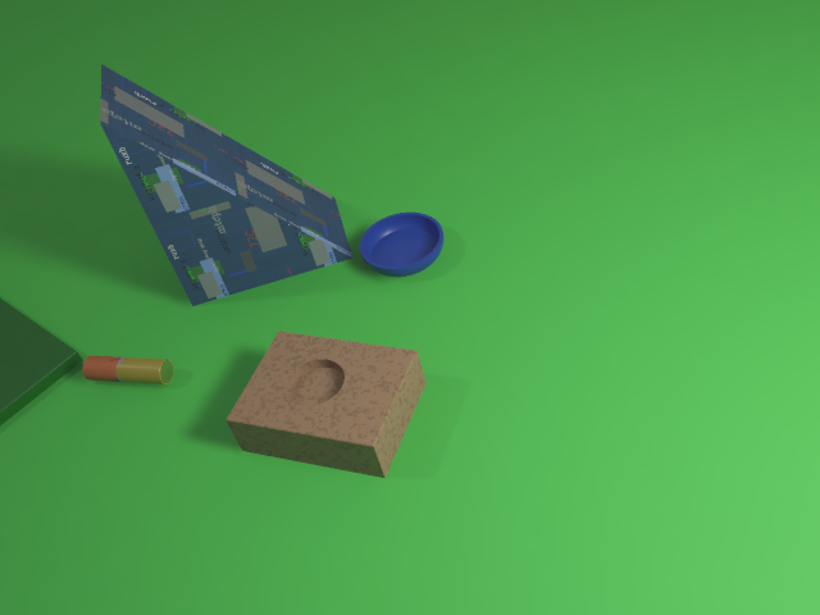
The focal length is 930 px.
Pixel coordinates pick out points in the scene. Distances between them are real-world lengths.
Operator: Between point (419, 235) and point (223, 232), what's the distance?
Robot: 4.7 inches
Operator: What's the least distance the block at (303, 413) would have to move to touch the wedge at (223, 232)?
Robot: 2.9 inches
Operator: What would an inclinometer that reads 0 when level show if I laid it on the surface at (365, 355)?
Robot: 0°
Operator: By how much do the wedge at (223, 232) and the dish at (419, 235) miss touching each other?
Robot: 0.4 inches
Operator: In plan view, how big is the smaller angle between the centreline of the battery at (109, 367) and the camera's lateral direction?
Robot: 13°
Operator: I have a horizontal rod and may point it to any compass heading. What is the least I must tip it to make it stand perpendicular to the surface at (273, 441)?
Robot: 0°
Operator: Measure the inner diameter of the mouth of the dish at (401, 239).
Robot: 1.9 inches
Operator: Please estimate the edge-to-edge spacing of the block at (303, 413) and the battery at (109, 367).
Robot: 2.6 inches
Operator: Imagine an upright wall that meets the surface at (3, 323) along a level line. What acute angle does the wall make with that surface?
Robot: 90°
